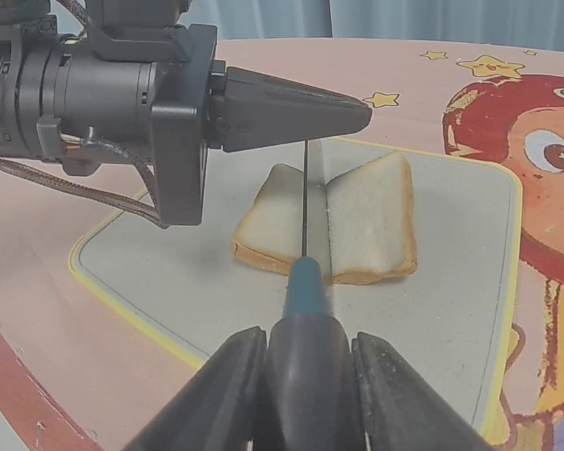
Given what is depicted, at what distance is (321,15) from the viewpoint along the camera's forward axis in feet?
2.98

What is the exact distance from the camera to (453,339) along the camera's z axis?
0.473 ft

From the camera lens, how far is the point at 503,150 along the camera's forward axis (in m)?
0.23

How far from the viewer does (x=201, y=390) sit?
0.07 metres

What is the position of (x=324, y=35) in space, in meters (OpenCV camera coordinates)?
(0.125, -0.574, 0.950)

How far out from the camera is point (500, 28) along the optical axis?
734mm

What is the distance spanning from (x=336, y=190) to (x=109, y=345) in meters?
0.15

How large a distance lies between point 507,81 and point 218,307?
0.37 m

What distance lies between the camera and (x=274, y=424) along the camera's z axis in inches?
2.91

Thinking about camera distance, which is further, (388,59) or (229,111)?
(388,59)

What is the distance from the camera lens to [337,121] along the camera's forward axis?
0.513 ft

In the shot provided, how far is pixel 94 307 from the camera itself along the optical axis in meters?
0.19

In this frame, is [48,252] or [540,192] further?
[48,252]

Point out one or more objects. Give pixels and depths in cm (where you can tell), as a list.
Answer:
- cutting board (458, 272): 16.7 cm
- bread (369, 217): 18.2 cm
- knife (305, 289)

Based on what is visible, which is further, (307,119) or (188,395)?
(307,119)

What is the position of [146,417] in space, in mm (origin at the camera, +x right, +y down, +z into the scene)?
(-60, 87, 145)

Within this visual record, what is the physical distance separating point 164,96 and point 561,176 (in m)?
0.26

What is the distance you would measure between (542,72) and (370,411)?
1.438ft
